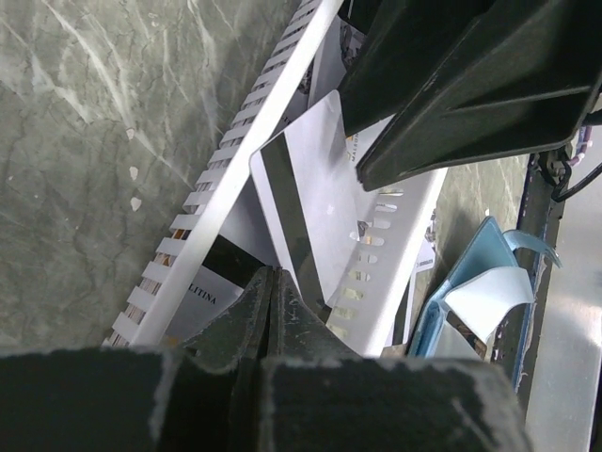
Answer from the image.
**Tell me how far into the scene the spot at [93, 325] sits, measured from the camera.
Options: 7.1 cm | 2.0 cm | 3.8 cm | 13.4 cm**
13.4 cm

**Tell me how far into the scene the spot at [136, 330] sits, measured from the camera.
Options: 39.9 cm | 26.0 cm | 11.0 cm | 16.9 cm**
11.0 cm

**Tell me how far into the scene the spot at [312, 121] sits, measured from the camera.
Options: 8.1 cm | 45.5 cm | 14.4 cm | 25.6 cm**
14.4 cm

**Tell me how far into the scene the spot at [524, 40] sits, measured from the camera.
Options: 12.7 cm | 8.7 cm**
12.7 cm

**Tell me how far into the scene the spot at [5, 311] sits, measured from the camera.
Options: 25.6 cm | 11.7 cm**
11.7 cm

